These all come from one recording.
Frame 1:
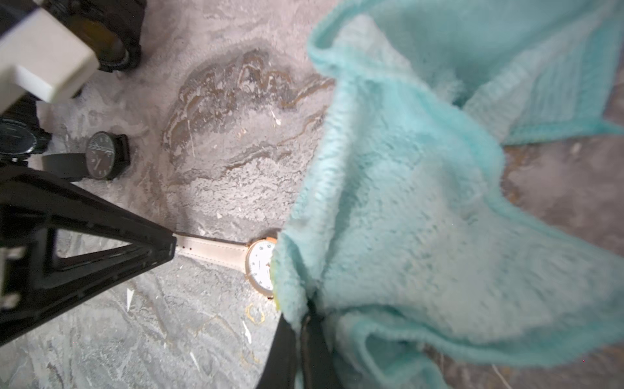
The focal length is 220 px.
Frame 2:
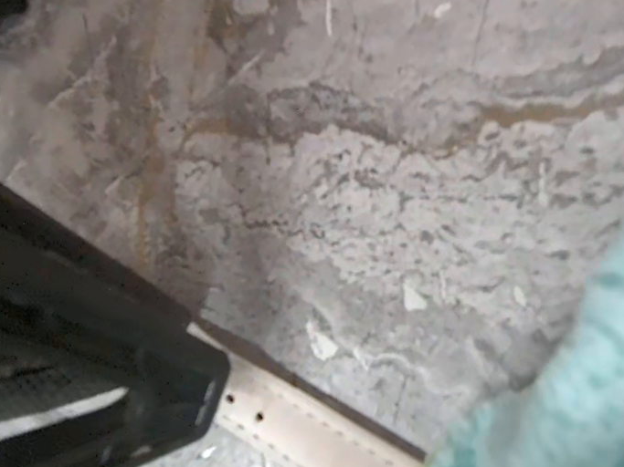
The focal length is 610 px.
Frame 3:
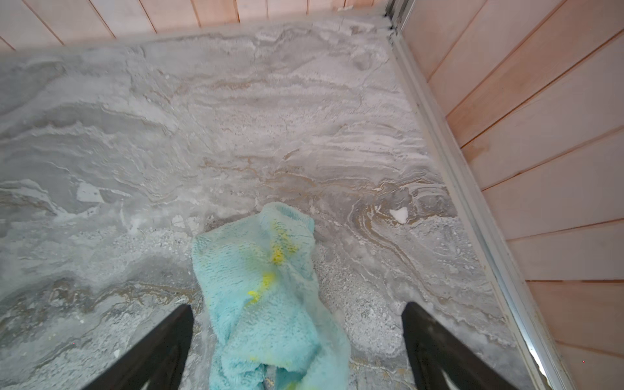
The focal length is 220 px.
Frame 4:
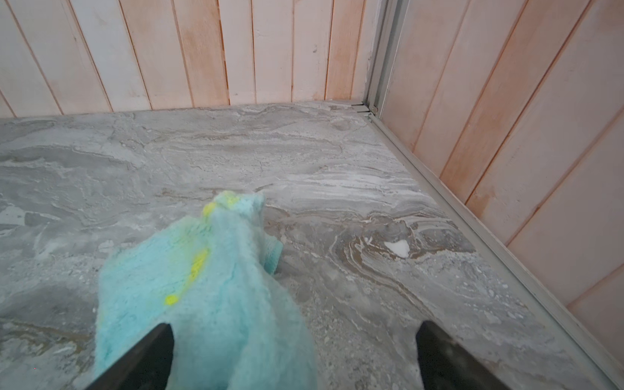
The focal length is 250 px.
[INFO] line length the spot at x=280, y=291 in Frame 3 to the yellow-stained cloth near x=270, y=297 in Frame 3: 9 mm
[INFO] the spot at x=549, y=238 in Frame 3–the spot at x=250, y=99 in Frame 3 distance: 384 mm
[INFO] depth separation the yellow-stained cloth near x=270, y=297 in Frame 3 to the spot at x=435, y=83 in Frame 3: 177 mm
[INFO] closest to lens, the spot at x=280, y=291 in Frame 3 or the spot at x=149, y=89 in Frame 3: the spot at x=280, y=291 in Frame 3
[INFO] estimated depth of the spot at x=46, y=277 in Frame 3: 222 mm
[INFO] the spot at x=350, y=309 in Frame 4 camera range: 186 mm
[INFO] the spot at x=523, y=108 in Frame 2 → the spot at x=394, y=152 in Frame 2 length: 23 mm
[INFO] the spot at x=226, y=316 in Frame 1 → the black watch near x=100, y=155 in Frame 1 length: 174 mm
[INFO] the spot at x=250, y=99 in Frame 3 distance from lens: 301 mm
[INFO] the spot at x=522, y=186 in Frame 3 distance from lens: 254 mm
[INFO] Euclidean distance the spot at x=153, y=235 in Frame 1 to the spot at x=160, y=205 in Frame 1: 46 mm
